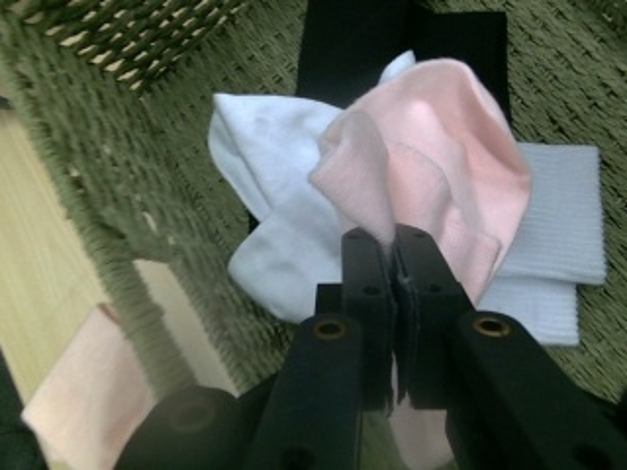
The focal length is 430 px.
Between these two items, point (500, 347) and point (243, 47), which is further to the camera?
point (243, 47)

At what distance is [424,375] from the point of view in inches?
3.09

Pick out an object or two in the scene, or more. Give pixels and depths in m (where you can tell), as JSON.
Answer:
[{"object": "black sock", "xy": [363, 46], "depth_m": 0.232}, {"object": "white sock", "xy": [269, 196], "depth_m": 0.231}, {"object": "pink sock", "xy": [432, 167]}]

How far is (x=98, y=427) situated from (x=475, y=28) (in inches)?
12.42

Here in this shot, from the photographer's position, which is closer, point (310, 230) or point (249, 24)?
point (310, 230)

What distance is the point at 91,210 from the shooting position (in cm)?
16.5

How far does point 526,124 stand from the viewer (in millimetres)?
220

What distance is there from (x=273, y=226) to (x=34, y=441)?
14.37 inches

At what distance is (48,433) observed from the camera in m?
0.266

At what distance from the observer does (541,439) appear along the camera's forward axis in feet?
0.152

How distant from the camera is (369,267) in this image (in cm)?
8.9

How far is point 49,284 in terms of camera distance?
12.24 inches

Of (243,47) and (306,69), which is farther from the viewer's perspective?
(243,47)

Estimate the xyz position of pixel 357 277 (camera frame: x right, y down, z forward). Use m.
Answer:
(0.009, 0.009, 0.086)

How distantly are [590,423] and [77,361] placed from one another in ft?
0.965

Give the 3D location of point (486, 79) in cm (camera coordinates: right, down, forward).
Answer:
(9.4, -8.5, 22.4)

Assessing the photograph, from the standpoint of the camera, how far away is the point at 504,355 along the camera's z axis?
2.43 inches

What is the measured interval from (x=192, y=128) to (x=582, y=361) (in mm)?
260
